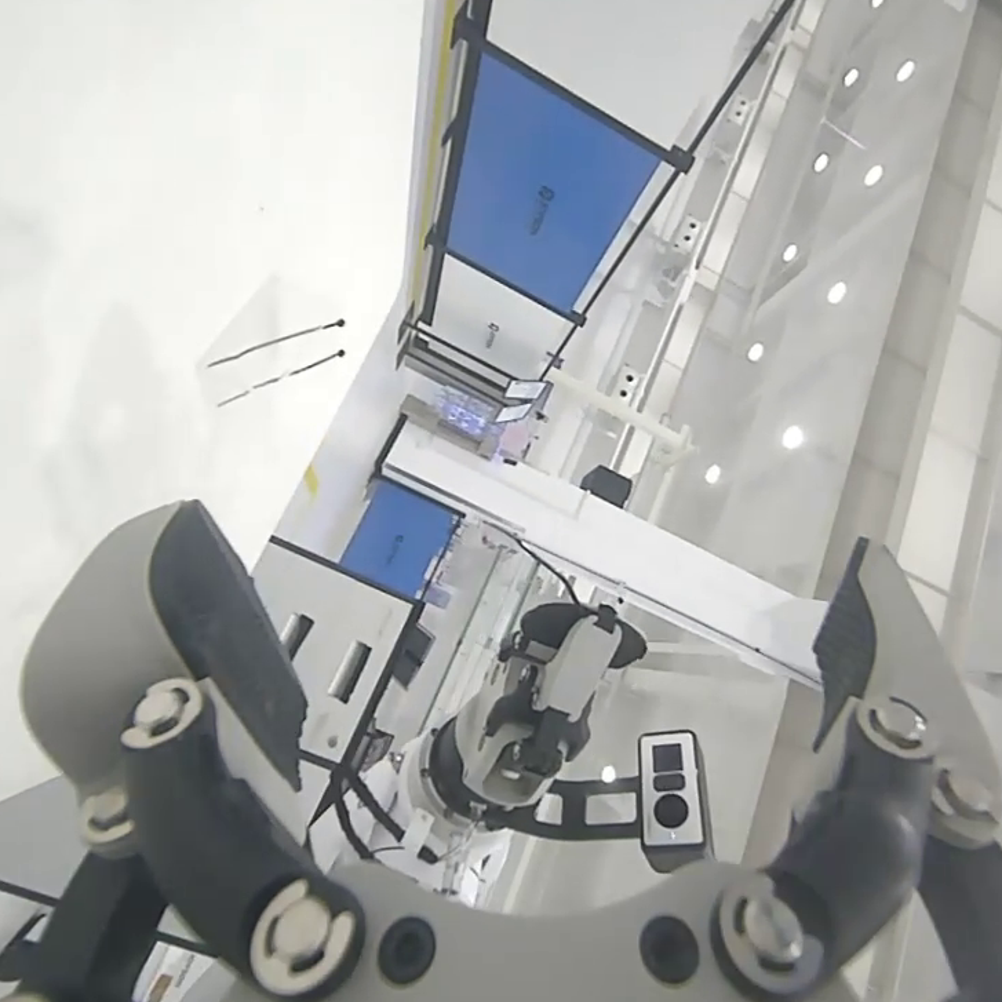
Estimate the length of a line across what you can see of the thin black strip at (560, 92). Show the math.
Actual size ≈ 84.2 cm
Edges: (481, 46), (686, 165)
Apparent size = √((686 - 481)² + (165 - 46)²) = 237 px
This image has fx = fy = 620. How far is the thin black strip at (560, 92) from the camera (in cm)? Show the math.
Depth = focal length × actual size / apparent size = 620 × 84.2 / 237 = 220.3 cm
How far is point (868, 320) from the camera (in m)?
4.999
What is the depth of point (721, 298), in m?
6.139
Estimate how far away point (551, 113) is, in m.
2.288
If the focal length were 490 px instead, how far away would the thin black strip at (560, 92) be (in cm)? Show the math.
Depth = focal length × actual size / apparent size = 490 × 84.2 / 237 = 174.1 cm
